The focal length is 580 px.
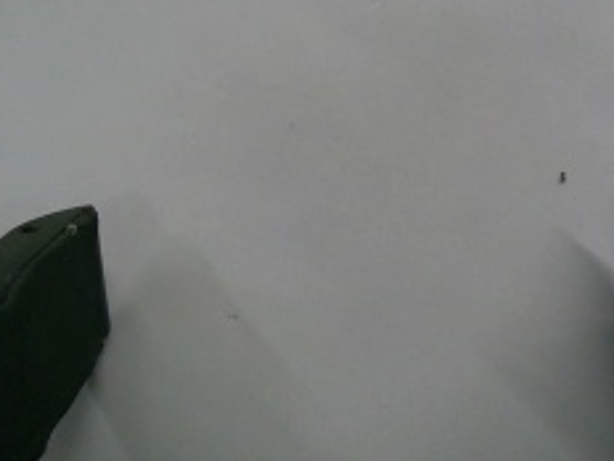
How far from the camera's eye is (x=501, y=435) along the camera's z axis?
92 millimetres

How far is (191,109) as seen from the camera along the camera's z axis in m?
0.118

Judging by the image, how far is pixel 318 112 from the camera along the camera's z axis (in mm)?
118

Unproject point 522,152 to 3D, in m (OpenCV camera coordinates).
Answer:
(0.043, -0.016, 0.113)

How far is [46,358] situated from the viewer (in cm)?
7.2

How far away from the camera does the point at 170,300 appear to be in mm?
102

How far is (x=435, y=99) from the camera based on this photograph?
118 mm

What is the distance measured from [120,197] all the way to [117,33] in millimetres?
42

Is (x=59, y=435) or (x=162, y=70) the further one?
(x=162, y=70)

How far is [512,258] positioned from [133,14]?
9.8 centimetres

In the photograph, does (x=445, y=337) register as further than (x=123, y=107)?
No

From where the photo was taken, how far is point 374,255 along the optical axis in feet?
0.343

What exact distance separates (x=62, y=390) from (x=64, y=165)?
0.174 ft

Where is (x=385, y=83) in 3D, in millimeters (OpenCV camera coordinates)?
(17, -31, 120)

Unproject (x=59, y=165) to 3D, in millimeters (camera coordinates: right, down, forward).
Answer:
(-49, -13, 114)

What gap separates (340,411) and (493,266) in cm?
3.7

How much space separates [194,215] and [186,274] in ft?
0.038

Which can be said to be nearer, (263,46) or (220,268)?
(220,268)

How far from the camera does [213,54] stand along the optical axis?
0.124 meters

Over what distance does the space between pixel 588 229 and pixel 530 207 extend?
0.036ft

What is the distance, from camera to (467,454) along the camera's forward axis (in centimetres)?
9.1
